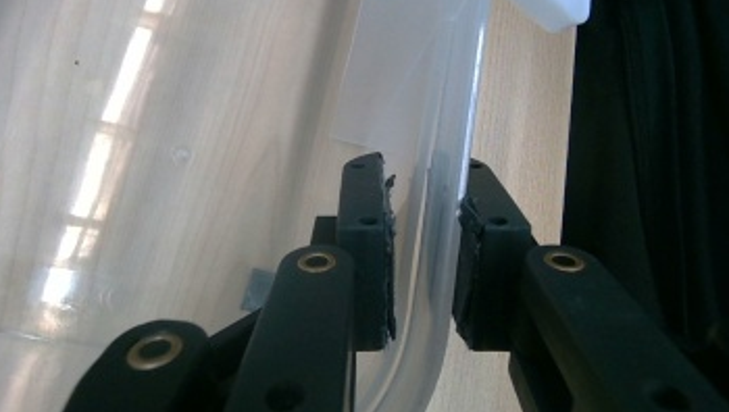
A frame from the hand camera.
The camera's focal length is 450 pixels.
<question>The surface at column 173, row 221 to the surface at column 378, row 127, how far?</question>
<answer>8.3cm</answer>
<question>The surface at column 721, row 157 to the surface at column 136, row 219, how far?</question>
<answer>24.2cm</answer>
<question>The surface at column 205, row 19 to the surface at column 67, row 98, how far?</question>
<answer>6.0cm</answer>
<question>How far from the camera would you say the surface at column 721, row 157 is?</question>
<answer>19.1cm</answer>
